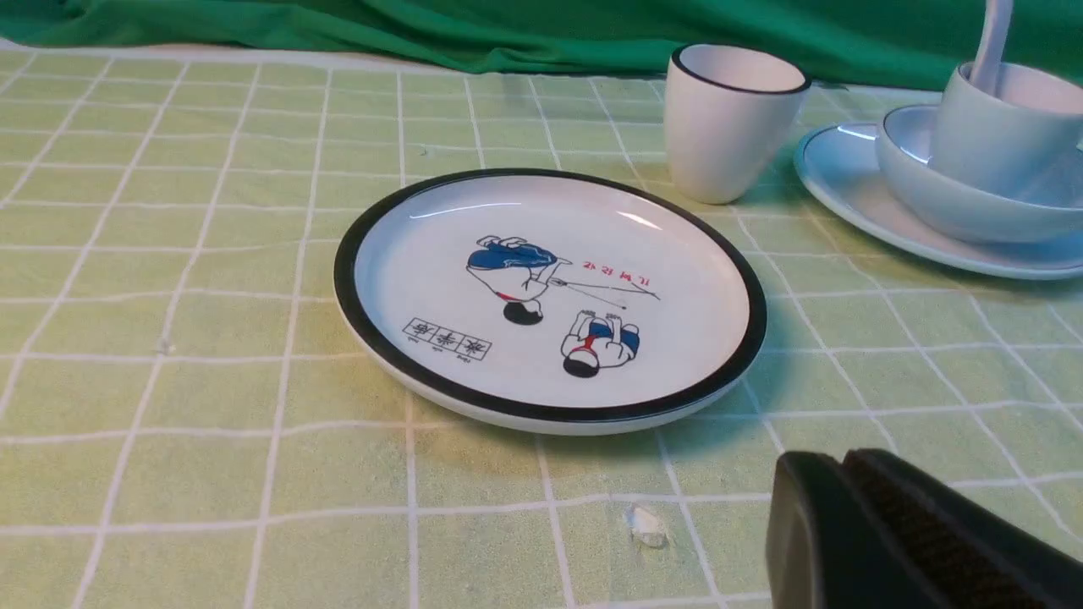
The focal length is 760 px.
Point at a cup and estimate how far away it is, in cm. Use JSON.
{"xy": [734, 90], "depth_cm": 39.2}
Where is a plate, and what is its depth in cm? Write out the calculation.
Position in the image: (551, 301)
Endpoints: (334, 280), (765, 323)
Apparent size = √((765 − 334)² + (323 − 280)²) = 433 px
Actual size ≈ 18.1 cm
Distance = focal length × actual size / apparent size = 760 × 18.1 / 433 = 31.8 cm
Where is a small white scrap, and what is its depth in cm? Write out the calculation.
Position in the image: (645, 523)
Endpoints: (625, 513), (667, 543)
Apparent size = √((667 − 625)² + (543 − 513)²) = 52 px
Actual size ≈ 1.7 cm
Distance = focal length × actual size / apparent size = 760 × 1.7 / 52 = 24.8 cm
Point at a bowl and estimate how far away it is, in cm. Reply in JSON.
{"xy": [971, 214], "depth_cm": 40.2}
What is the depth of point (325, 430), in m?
0.278
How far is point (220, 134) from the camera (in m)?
0.448
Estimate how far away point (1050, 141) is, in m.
0.392
